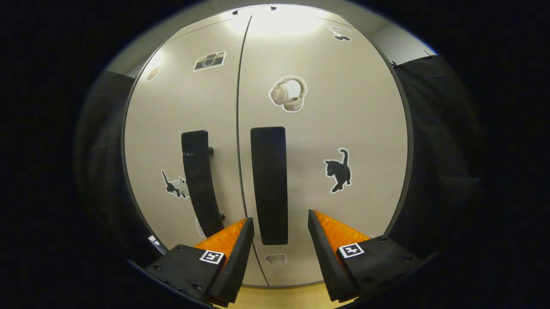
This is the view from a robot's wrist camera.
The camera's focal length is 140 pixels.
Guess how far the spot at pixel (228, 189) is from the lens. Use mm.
About 170 millimeters.
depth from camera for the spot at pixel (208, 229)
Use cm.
12.7 centimeters, roughly.
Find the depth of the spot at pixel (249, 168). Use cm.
Roughly 16.6 centimeters.
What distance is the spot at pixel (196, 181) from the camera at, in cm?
Close to 11.9 centimeters.
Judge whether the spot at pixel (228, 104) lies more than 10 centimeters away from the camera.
yes
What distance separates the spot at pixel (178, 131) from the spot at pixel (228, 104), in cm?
It comes to 8.8 centimeters.
